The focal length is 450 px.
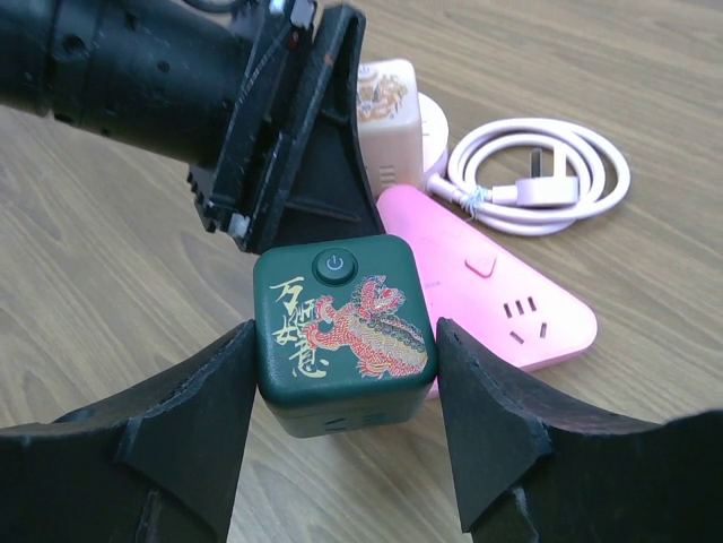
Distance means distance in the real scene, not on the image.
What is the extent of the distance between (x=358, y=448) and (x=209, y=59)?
7.57 inches

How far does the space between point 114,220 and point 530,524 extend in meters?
0.37

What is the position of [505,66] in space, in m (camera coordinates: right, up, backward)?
(0.118, 0.173, -0.367)

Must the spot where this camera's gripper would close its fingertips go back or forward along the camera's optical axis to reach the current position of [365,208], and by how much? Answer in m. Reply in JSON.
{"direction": "forward", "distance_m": 0.059}

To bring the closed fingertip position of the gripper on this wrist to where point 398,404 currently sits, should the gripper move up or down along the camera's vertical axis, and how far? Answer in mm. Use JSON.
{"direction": "down", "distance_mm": 22}

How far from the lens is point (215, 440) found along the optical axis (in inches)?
4.11

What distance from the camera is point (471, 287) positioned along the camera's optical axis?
0.23m

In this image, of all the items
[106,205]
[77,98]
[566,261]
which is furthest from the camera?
[106,205]

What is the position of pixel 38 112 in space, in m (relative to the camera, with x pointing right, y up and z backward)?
(-0.113, 0.056, -0.153)

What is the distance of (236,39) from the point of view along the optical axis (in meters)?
0.17

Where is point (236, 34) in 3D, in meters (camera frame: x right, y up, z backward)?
(-0.049, 0.093, -0.172)

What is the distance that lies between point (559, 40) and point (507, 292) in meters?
0.27

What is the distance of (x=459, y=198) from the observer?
0.929 feet

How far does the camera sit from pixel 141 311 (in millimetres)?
301

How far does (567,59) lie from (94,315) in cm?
41.0

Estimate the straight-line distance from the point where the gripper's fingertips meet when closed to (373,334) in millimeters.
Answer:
16

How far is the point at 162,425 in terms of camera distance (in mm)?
78

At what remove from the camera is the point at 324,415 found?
0.14 metres

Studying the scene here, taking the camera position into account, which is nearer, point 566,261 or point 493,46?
point 566,261

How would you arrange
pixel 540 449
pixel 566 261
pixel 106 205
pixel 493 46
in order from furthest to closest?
1. pixel 493 46
2. pixel 106 205
3. pixel 566 261
4. pixel 540 449

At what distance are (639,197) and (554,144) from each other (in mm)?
65

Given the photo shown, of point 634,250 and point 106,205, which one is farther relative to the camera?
point 106,205

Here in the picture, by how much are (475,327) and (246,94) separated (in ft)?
0.47

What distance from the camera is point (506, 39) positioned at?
15.15 inches

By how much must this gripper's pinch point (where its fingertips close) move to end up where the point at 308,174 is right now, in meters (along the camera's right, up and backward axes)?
(-0.017, 0.061, -0.036)

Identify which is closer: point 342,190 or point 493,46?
point 342,190

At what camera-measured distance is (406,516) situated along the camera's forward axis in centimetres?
21.5
